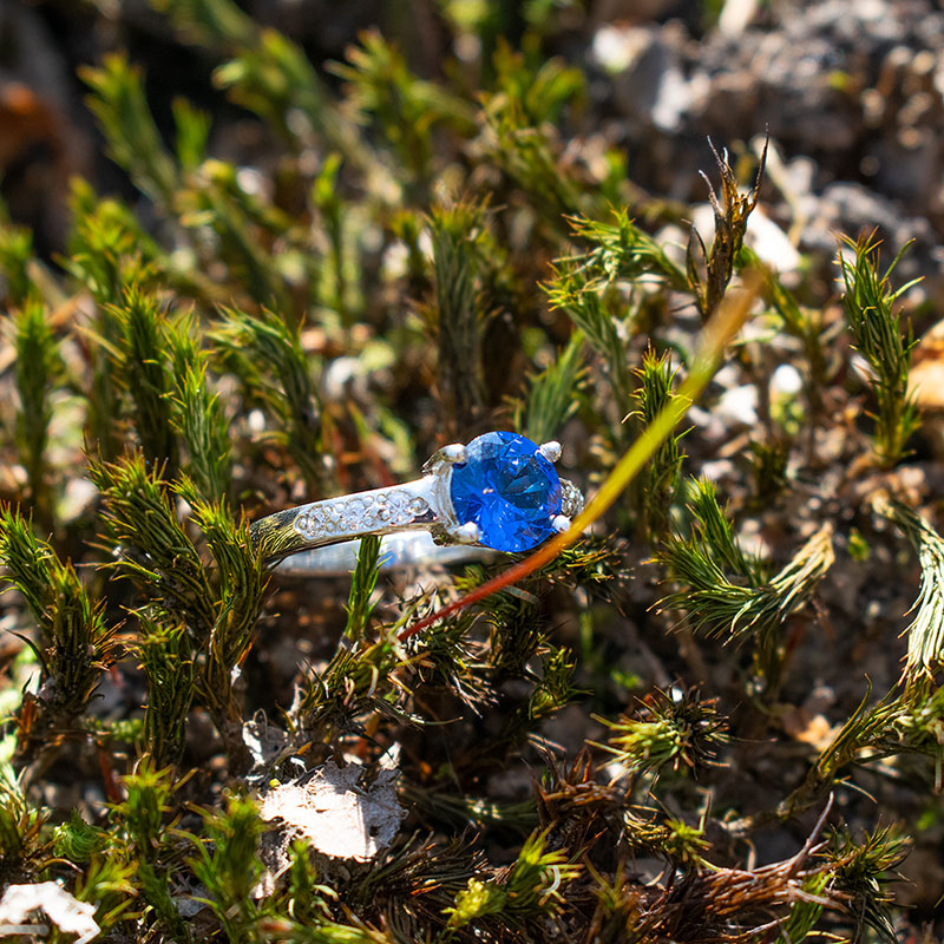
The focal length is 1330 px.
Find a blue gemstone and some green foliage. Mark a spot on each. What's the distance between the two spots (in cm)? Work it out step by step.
Blue gemstone: pixel (506, 491), depth ≈ 7.4 cm
Green foliage: pixel (879, 342), depth ≈ 7.8 cm
Difference in the image plane ≈ 2.3 cm
Depth difference = 7.8 - 7.4 = 0.4 cm
Straight-line distance = √(difference in the image plane² + depth difference²) = √(2.3² + 0.4²) = 2.3 cm
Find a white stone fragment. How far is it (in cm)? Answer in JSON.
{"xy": [339, 811], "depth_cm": 7.0}
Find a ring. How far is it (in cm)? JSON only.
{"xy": [444, 503], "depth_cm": 7.5}
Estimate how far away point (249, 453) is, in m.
0.090
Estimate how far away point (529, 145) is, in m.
0.091
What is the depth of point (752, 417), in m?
0.092
